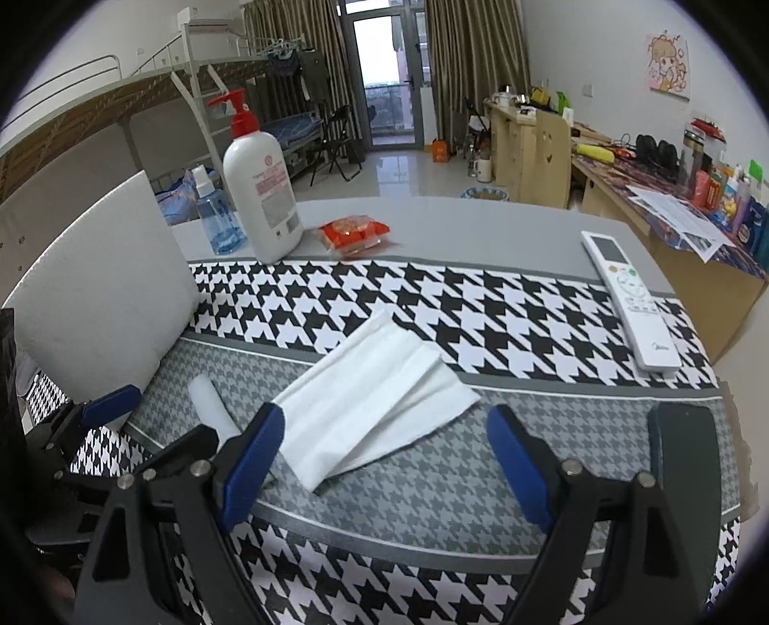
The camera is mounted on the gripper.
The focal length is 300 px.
For someone being photographed and looking back at this camera, is the red cap located at (244, 122) on their right or left?
A) right
B) left
Answer:
A
Compared with the right side of the image, does the left side show more or less of the red cap located at (244, 122)?
A) more
B) less
Answer:
A
